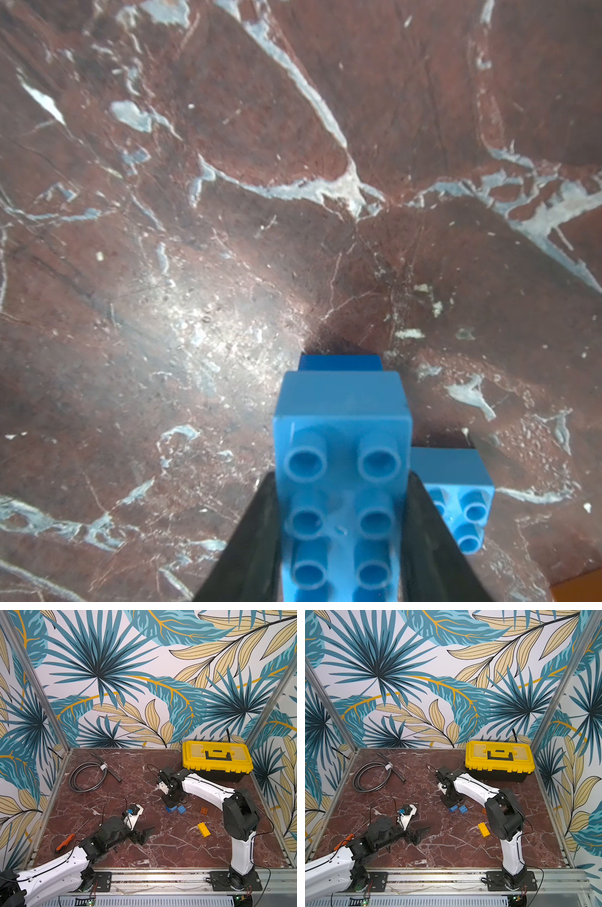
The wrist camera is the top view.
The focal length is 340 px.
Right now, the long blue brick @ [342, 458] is one inch from the gripper tips.
